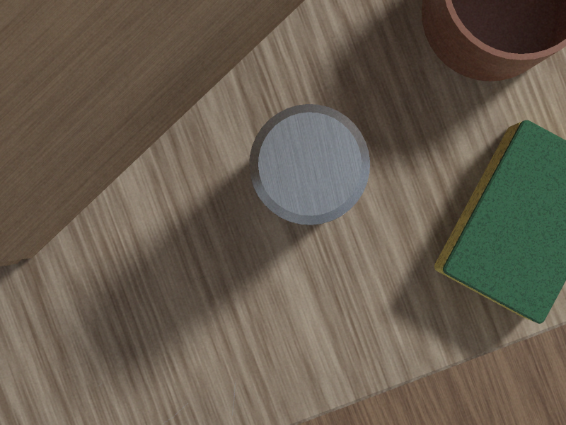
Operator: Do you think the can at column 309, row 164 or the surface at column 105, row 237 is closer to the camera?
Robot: The can at column 309, row 164
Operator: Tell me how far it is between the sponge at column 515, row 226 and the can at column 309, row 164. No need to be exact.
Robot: 6 inches
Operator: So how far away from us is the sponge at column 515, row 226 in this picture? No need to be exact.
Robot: 22 inches
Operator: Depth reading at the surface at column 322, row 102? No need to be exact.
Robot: 24 inches
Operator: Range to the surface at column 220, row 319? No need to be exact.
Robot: 24 inches
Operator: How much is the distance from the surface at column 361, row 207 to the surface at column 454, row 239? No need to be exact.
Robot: 2 inches
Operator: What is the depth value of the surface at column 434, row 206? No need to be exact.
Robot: 24 inches
